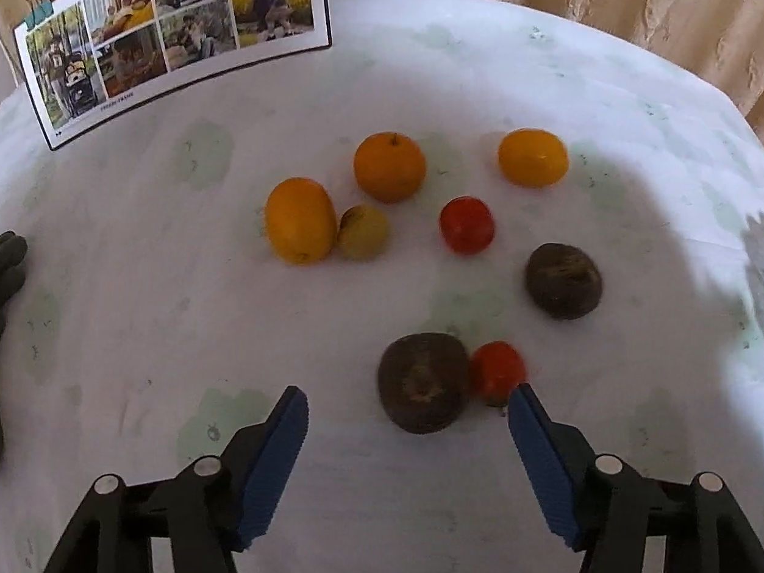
To bring the photo calendar at (174,20) into the middle of the view after focusing on the dark brown fruit at (422,381), should I tell the operator to pan right or left?

left

Suppose the photo calendar at (174,20) and the small red fruit at (496,372) swapped spots. In the image, which side of the photo calendar at (174,20) would the small red fruit at (496,372) then be on: left or right?

left

Discarding the one that sits higher in the picture, which of the photo calendar at (174,20) or the dark brown fruit at (422,381) is kept?

the dark brown fruit

